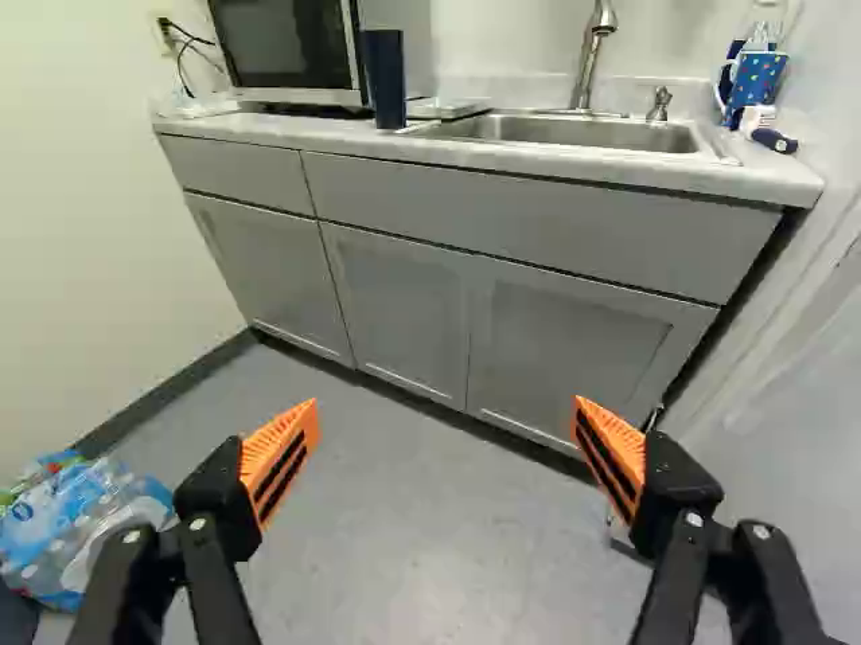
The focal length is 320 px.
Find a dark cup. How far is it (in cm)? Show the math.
Location: (386, 79)
Endpoints: (369, 80), (404, 79)
Size in the image = √((404 - 369)² + (80 - 79)²) = 35 px
Actual size ≈ 6.9 cm
Depth = focal length × actual size / size in the image = 320 × 6.9 / 35 = 63.1 cm
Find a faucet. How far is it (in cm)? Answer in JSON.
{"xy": [591, 55], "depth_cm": 71.1}
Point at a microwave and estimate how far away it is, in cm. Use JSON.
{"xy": [285, 46], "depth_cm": 74.6}
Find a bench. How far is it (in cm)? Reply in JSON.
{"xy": [538, 161], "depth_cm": 49.9}
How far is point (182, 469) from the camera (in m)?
0.91
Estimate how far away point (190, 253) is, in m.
1.04
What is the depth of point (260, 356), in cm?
124.1
